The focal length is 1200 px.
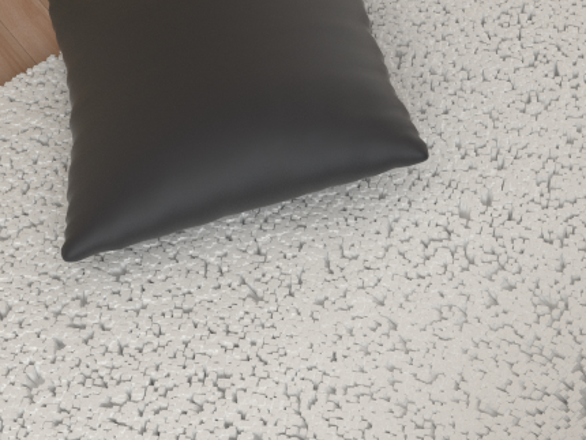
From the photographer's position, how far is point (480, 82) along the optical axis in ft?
6.62

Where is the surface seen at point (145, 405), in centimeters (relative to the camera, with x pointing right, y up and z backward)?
(-21, -26, -176)

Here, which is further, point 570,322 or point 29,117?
point 29,117

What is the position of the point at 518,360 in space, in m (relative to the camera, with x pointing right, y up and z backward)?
(0.32, -0.20, -1.71)

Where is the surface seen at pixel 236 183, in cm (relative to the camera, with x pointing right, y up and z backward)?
(-9, 6, -183)

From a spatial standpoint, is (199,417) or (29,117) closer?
(199,417)

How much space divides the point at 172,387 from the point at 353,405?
0.27 meters

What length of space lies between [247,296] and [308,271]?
0.33 ft

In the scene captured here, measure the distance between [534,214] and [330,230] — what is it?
318 mm

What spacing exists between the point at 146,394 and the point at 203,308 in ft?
0.51

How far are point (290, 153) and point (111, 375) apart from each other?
0.42 metres

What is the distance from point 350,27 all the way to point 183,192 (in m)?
0.39

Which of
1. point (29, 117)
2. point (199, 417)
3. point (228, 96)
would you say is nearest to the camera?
point (199, 417)

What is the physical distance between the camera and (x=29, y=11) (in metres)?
2.35

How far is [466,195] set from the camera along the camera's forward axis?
1.88 metres

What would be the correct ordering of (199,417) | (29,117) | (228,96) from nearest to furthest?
(199,417) < (228,96) < (29,117)

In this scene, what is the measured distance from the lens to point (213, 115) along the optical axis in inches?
72.3

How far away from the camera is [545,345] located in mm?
1715

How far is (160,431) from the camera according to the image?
1.73m

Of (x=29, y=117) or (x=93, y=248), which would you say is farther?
(x=29, y=117)

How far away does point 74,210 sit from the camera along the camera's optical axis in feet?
6.14

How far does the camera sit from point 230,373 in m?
1.76

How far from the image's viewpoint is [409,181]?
192 cm
